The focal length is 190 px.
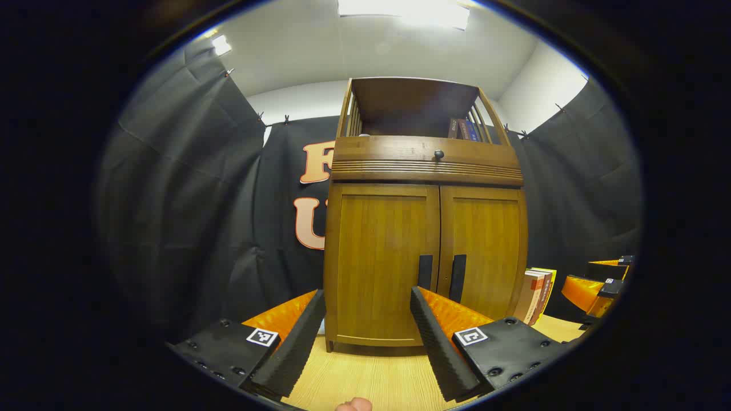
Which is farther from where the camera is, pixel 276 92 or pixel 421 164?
pixel 276 92

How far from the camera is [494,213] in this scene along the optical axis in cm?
41.9

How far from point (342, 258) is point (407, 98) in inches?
33.51

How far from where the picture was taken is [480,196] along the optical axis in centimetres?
43.4

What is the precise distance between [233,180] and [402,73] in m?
2.298

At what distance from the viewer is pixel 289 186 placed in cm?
105.3

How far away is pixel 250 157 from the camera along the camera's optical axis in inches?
39.38

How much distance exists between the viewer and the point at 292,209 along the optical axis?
1.032 meters

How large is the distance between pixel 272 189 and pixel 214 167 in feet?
1.444

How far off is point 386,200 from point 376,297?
0.290 meters

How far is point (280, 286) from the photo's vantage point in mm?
973

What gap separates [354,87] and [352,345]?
118.8 centimetres

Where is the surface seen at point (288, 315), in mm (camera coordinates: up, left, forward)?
(-80, 50, 94)

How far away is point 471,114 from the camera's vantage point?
26.72 inches

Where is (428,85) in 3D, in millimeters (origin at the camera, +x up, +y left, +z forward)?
(638, -288, 614)

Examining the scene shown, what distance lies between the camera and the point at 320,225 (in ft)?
3.130

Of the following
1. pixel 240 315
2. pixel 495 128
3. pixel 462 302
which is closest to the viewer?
pixel 462 302

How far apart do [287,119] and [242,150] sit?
0.516 meters

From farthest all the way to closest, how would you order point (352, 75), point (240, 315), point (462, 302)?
point (352, 75) > point (240, 315) > point (462, 302)

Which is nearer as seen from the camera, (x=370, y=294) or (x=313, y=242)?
(x=370, y=294)

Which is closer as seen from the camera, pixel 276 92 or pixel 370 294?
pixel 370 294

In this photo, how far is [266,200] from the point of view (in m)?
1.044

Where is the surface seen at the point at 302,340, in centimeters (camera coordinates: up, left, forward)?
(-9.0, 3.7, 7.8)
